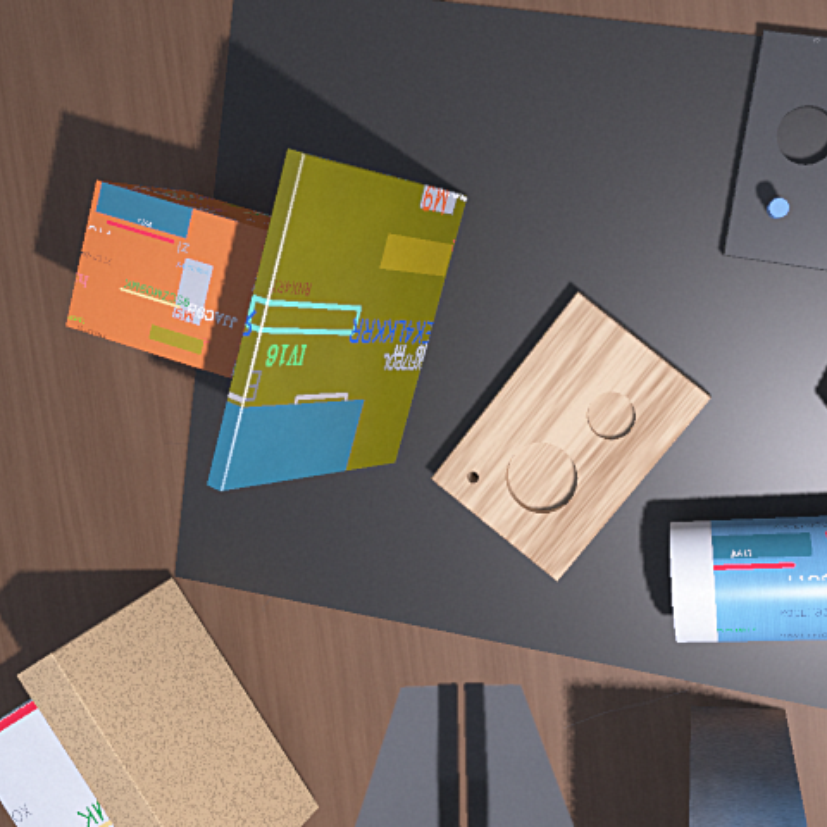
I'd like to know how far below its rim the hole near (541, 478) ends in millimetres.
6
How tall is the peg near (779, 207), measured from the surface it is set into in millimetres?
18
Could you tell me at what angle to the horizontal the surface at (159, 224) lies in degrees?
0
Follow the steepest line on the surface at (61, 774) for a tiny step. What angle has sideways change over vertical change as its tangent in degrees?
90
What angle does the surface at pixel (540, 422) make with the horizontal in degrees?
0
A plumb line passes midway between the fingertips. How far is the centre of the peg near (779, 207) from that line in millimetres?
87
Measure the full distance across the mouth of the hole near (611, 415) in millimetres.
19
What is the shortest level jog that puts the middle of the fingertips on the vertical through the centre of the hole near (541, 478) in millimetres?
48
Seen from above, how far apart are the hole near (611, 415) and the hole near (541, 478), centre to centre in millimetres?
37
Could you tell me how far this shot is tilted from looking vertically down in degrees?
16
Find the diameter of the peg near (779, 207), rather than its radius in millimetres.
7
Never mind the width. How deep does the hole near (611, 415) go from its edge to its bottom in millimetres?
4
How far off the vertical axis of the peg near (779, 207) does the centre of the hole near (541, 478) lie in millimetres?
135
